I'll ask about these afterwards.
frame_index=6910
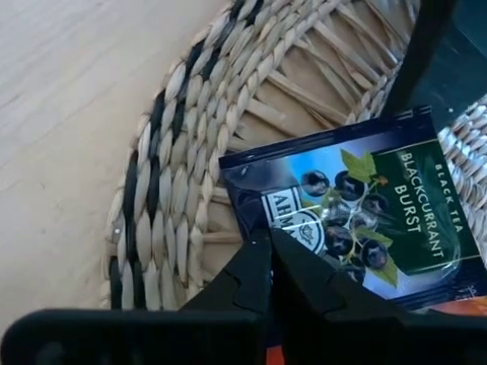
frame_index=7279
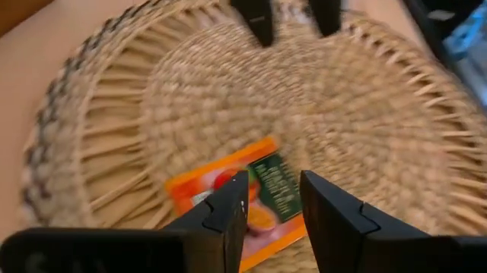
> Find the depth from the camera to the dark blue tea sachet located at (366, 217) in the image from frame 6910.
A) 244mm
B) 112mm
B)
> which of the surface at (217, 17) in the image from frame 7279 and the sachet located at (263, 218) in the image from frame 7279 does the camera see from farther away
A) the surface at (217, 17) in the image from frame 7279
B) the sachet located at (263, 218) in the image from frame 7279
A)
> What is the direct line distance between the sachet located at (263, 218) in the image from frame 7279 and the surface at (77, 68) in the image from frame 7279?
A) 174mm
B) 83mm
A)
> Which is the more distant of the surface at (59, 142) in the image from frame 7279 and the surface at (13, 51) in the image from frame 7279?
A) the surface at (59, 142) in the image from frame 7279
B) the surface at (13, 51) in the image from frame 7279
B)
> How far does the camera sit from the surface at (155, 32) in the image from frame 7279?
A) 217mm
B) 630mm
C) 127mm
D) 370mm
A)
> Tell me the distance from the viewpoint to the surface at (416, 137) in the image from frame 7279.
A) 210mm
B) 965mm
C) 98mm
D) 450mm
A)
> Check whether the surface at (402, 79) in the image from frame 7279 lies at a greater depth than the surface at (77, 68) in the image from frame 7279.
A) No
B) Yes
B)
